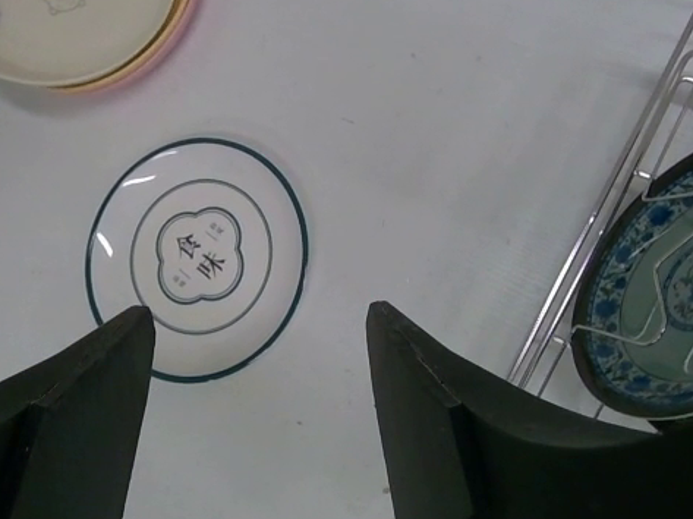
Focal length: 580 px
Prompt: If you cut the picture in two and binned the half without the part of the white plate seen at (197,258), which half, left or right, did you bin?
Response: Right.

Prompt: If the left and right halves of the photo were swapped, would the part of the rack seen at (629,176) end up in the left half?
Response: Yes.

